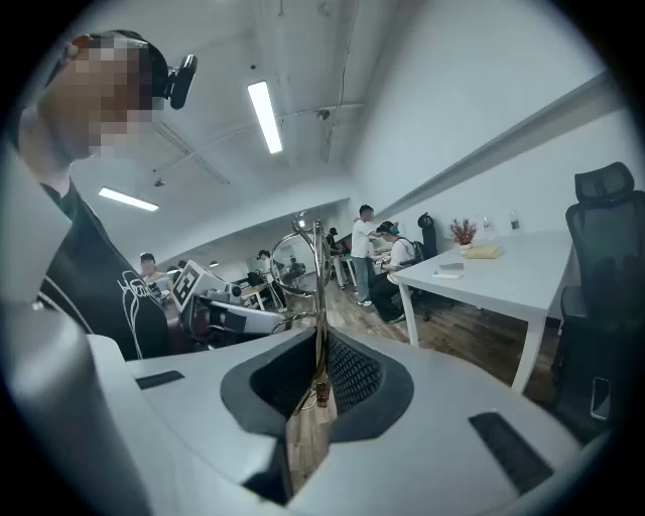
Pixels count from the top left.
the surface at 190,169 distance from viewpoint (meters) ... 2.153
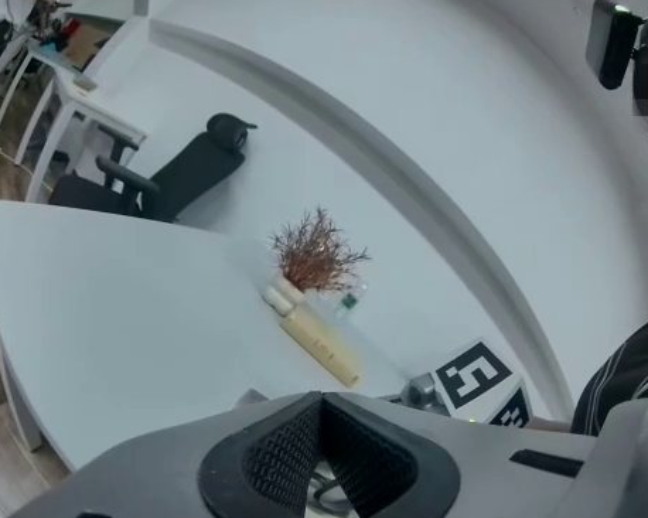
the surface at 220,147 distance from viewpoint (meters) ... 0.936
